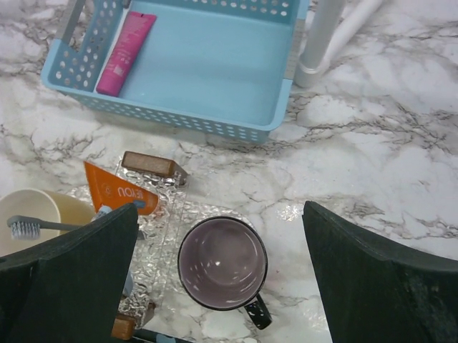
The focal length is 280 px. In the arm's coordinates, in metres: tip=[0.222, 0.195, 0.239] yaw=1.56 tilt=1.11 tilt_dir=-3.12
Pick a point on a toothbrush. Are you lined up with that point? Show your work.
Toothbrush: pixel (26, 228)
Going straight down, the gripper lands at: (237, 225)
Gap right in the image ≈ -0.141 m
Gap up in the image ≈ -0.006 m
Image right, in the arm's axes = (cos(yaw), sin(yaw)) = (cos(1.56), sin(1.56)) = (0.011, 1.000)
Image up, in the arm's axes = (-sin(yaw), cos(yaw)) = (-1.000, 0.011)
Move = gap right * image right + gap up * image up = -0.141 * (0.011, 1.000) + (-0.006) * (-1.000, 0.011) = (0.004, -0.141) m
Target = tip + move = (0.222, 0.195) + (0.004, -0.141) = (0.226, 0.054) m
Length of the move = sqrt(0.004^2 + (-0.141)^2) = 0.141 m
Lined up (within 0.02 m)? 0.141 >= 0.02, so no
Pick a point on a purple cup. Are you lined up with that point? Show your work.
Purple cup: pixel (222, 255)
Going straight down, the gripper lands at: (237, 225)
Gap right in the image ≈ -0.025 m
Gap up in the image ≈ -0.032 m
Image right, in the arm's axes = (cos(yaw), sin(yaw)) = (cos(1.56), sin(1.56)) = (0.011, 1.000)
Image up, in the arm's axes = (-sin(yaw), cos(yaw)) = (-1.000, 0.011)
Move = gap right * image right + gap up * image up = -0.025 * (0.011, 1.000) + (-0.032) * (-1.000, 0.011) = (0.032, -0.025) m
Target = tip + move = (0.222, 0.195) + (0.032, -0.025) = (0.254, 0.170) m
Length of the move = sqrt(0.032^2 + (-0.025)^2) = 0.041 m
Lined up (within 0.02 m)? 0.041 >= 0.02, so no
